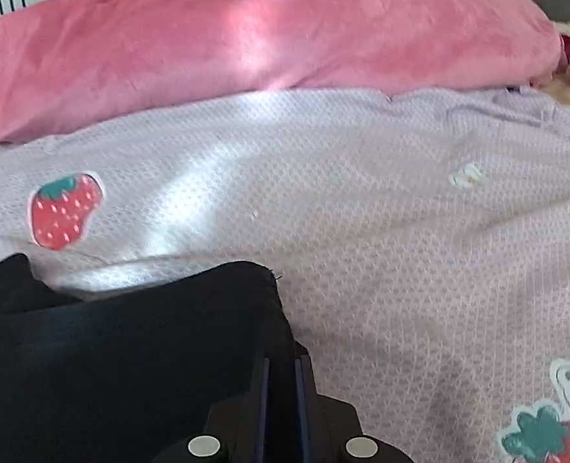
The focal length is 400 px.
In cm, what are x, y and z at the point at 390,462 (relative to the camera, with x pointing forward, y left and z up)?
(6.6, -2.1, -4.4)

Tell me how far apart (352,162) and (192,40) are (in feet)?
0.56

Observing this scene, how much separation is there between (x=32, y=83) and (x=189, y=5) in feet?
0.56

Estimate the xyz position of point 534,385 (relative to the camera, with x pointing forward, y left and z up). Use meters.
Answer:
(0.136, -0.106, -0.063)

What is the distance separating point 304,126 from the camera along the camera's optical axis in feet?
0.98

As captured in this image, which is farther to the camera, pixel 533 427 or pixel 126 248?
pixel 126 248

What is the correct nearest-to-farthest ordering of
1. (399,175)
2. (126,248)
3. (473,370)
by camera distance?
1. (473,370)
2. (126,248)
3. (399,175)

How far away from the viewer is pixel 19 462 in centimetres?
9.9

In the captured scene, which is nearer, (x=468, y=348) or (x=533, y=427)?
(x=533, y=427)

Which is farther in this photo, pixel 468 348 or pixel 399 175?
pixel 399 175

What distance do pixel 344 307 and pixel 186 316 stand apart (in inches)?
2.60

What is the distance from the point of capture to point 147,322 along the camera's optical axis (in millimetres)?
145

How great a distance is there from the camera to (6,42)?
1.153 feet

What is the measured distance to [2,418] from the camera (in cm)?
11.2

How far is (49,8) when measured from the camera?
1.165 feet

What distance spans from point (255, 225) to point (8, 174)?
236mm

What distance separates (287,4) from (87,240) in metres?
0.26

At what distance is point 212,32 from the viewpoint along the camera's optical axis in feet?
0.99

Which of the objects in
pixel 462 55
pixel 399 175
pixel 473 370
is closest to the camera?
pixel 473 370

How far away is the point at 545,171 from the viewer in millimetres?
264

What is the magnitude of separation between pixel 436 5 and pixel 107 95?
35.8cm

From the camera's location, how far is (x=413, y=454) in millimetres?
121

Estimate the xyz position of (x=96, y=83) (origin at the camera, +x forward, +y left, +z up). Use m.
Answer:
(0.305, 0.162, 0.133)
